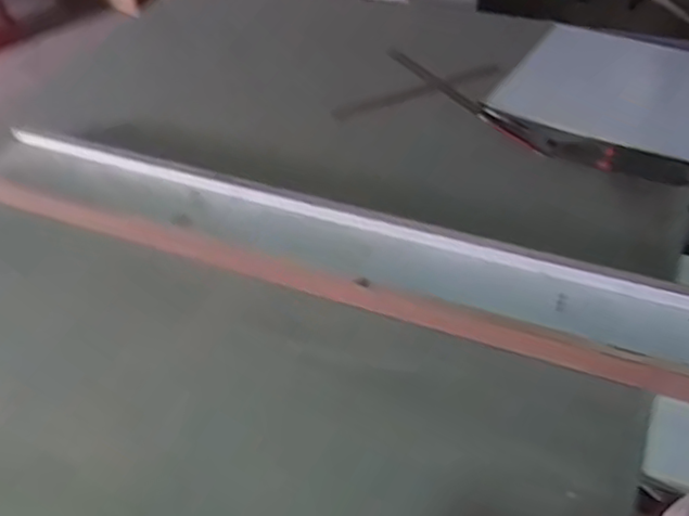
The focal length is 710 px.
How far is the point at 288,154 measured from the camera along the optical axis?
127.8 cm

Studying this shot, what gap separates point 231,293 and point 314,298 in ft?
0.41

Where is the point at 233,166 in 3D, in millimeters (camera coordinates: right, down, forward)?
(-205, -170, 1313)

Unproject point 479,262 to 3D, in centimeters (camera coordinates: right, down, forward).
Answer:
(18.6, 0.7, 97.0)

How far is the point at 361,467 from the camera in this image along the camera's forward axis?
2.447 ft

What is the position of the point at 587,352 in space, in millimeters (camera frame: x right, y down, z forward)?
(291, 114, 835)

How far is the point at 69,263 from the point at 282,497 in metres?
0.61

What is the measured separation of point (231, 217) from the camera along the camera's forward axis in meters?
1.05

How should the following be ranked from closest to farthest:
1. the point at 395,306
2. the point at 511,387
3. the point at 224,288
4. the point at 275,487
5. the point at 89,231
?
the point at 275,487
the point at 511,387
the point at 395,306
the point at 224,288
the point at 89,231

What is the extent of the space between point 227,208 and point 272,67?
63.6 centimetres

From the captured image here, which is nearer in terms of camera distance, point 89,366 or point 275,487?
point 275,487

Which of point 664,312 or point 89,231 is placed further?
point 89,231

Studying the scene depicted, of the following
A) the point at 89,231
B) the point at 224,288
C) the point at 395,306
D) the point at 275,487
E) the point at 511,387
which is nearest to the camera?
the point at 275,487

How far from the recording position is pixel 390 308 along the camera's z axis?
3.064ft

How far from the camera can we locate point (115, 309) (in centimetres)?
110.1

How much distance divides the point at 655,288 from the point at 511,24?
1.00 metres

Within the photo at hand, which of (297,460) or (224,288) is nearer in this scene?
(297,460)

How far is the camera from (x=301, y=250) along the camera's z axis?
1013 mm

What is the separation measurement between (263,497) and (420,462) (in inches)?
6.71

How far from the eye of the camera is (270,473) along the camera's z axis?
75.2 cm

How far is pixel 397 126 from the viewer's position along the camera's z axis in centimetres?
119.3

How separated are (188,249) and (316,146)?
32.6cm

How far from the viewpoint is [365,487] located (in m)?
0.74
